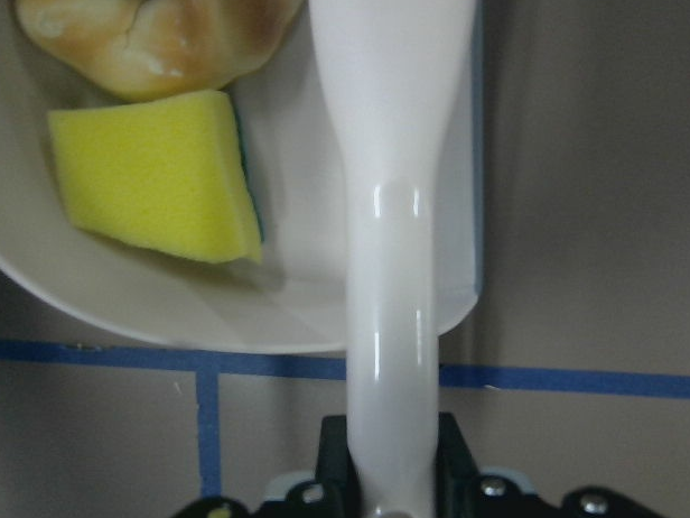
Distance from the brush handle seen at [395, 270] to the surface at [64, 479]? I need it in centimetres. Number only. 21
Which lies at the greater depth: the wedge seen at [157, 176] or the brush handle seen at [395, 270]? wedge
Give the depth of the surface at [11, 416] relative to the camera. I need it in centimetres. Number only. 24
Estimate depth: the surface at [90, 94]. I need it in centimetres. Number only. 19
